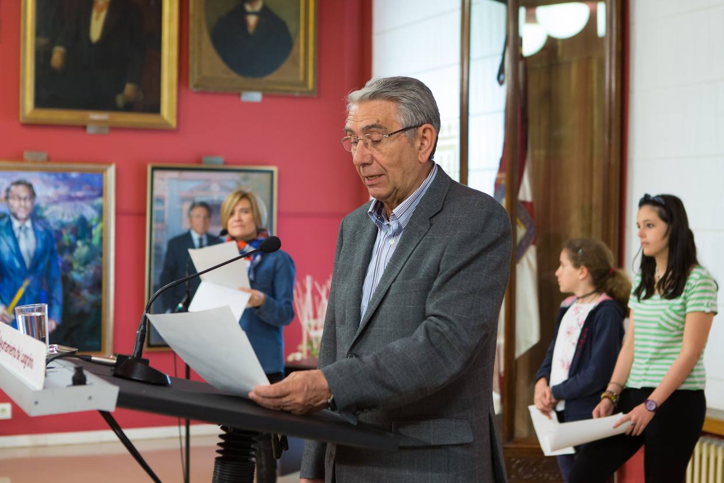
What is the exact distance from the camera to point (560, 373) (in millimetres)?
3922

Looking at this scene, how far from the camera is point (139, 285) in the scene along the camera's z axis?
662cm

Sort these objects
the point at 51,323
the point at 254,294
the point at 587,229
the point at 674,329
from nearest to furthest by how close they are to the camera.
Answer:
the point at 674,329 < the point at 254,294 < the point at 587,229 < the point at 51,323

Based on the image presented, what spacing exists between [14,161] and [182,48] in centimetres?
156

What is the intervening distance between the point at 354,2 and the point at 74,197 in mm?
2868

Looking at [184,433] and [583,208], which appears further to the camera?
[184,433]

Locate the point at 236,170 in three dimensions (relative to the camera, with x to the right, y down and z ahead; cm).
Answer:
(-102, -57, 682)

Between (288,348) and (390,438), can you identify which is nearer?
(390,438)

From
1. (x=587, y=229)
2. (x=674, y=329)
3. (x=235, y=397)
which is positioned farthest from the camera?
(x=587, y=229)

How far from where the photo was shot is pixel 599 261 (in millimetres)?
3938

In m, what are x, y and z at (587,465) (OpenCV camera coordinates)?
(0.93, 0.92, 3.48)

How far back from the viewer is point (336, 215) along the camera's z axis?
7215mm

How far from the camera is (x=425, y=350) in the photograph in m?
1.65

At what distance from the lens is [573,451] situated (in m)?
3.75

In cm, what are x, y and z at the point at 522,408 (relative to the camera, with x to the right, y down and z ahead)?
(95, 99, 497)

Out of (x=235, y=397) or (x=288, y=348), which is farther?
(x=288, y=348)

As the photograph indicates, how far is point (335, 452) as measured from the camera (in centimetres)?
190

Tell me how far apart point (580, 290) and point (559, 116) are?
57.8 inches

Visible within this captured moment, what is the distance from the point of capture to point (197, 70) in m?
6.69

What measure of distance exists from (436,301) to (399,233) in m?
0.28

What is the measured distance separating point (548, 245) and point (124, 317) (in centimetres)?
340

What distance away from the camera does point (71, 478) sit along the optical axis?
545 cm

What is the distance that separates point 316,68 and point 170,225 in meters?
1.79
